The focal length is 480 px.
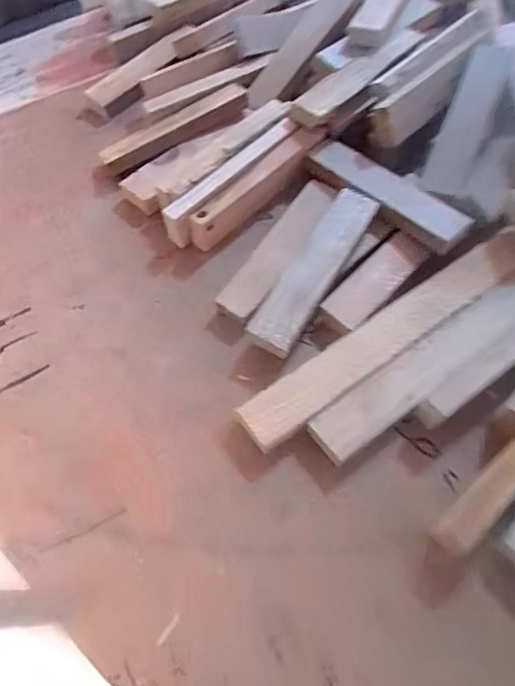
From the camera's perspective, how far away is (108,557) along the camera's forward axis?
1.060 feet

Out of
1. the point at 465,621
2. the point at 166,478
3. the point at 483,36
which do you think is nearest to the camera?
the point at 465,621

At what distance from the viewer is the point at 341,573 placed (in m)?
0.31

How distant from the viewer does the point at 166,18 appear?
1.824ft

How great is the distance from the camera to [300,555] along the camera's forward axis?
31.7 centimetres

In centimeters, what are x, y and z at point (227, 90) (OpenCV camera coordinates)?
(-3.1, -25.7, 48.8)

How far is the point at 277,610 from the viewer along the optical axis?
0.993 ft

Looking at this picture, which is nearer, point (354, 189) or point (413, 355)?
point (413, 355)

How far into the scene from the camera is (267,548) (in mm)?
320

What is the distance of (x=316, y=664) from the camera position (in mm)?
289

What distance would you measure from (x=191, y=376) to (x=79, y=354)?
0.316 ft

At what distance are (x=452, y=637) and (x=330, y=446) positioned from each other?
0.13 metres

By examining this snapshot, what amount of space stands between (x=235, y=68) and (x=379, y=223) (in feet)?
0.77

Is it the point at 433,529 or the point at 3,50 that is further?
the point at 3,50

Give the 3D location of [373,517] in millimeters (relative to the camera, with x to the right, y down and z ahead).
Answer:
(79, 119, 327)

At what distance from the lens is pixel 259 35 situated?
19.65 inches

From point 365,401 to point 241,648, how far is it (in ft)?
0.58

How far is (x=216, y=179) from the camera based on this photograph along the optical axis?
0.42m

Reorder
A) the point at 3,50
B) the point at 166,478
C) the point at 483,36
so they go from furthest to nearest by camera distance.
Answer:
the point at 3,50 > the point at 483,36 > the point at 166,478

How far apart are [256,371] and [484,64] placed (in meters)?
0.35

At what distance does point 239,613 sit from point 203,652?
0.03 m

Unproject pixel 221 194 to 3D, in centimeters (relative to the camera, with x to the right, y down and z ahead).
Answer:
(-3.1, -12.8, 41.6)

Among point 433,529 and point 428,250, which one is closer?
point 433,529
